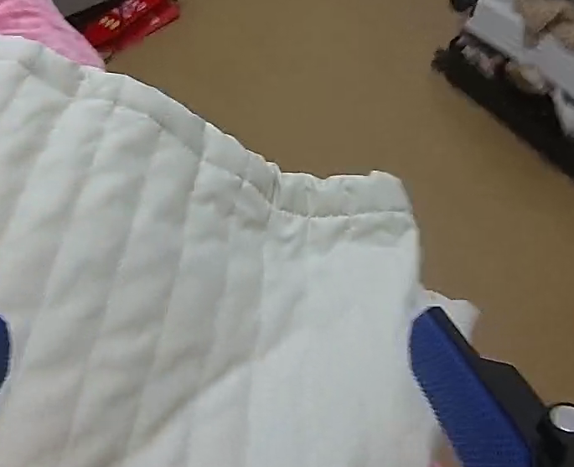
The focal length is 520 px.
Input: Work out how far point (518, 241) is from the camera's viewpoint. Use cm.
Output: 111.6 centimeters
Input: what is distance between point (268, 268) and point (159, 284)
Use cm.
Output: 6.0 centimeters
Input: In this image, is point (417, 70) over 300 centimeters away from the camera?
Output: no
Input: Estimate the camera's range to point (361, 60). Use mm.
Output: 1450 millimeters
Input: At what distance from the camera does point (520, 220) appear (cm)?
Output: 114.8 centimeters
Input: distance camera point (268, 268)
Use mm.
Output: 241 millimeters
